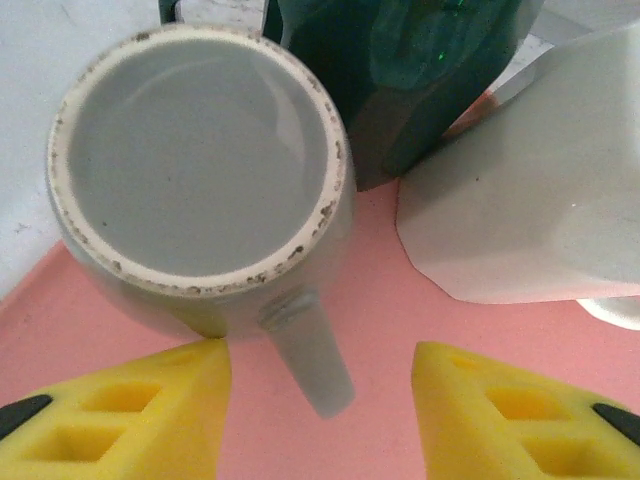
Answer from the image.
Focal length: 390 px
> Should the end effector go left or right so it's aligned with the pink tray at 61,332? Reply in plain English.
left
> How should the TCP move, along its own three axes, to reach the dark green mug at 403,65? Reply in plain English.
It's 20 mm right, 62 mm up and 38 mm forward in the gripper's frame.
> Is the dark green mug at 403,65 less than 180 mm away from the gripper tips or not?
Yes.
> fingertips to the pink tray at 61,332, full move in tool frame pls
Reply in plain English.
The TCP reaches the pink tray at 61,332 after a tool-frame translation of 102 mm left, 34 mm down and 43 mm forward.
